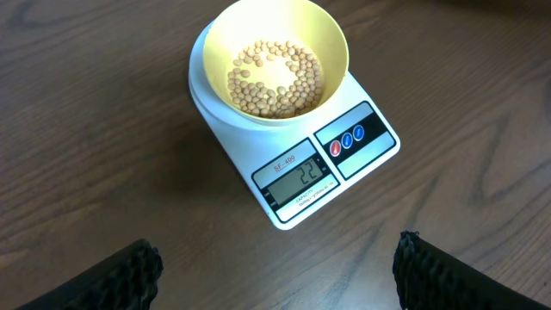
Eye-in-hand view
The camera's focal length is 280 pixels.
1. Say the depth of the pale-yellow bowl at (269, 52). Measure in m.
0.276
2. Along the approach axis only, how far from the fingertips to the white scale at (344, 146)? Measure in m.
0.181
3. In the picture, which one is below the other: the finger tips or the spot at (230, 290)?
The spot at (230, 290).
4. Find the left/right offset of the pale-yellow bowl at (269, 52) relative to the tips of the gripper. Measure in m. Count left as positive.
0.008
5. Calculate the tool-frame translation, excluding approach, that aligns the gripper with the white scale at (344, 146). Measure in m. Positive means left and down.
[-0.066, 0.042]
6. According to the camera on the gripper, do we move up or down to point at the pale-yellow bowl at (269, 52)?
up
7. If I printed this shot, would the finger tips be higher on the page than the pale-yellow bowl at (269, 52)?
No.
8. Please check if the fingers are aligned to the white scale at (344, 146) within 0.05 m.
No.
